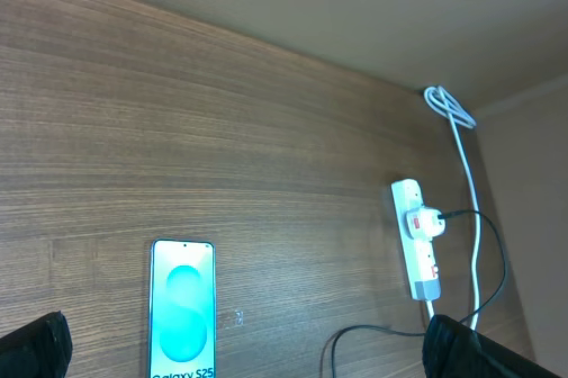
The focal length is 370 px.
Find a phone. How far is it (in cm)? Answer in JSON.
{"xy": [182, 311], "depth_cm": 36.7}
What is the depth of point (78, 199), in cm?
34.3
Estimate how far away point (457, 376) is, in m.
0.081
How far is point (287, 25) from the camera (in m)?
0.521
